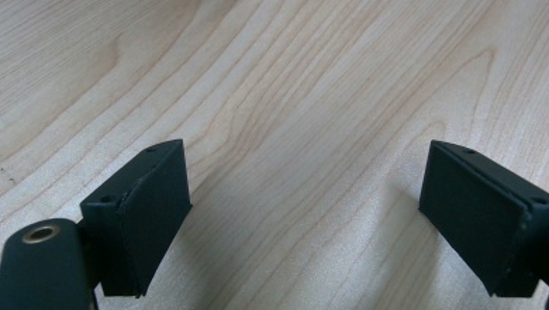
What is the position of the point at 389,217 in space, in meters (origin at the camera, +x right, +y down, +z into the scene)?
(0.038, 0.020, 0.099)

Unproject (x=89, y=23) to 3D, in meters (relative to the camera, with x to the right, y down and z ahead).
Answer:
(-0.085, -0.061, 0.141)

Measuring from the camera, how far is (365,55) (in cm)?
13.0

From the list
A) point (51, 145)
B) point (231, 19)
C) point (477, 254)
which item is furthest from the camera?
point (231, 19)

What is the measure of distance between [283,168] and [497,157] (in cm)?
7.8

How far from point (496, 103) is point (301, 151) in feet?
0.26

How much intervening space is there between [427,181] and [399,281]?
31mm

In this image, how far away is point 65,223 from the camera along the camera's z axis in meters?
0.06

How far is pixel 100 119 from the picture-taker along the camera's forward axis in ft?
0.39

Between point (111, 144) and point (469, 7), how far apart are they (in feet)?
0.56

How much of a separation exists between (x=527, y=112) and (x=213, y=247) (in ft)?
0.42

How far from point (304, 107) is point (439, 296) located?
0.08 meters

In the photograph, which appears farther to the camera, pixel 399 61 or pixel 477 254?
pixel 399 61

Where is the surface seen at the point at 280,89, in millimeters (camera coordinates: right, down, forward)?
(3, -26, 122)

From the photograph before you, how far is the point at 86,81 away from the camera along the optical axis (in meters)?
0.13

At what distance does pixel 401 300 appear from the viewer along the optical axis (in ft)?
0.29

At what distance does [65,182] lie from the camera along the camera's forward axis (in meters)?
0.11

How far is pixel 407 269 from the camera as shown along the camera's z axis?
91mm

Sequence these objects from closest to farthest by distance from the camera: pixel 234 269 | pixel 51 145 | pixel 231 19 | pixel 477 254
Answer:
pixel 477 254, pixel 234 269, pixel 51 145, pixel 231 19

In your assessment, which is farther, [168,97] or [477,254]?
[168,97]

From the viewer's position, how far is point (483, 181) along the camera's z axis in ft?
0.22

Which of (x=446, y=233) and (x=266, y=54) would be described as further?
(x=266, y=54)

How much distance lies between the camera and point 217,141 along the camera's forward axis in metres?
0.11
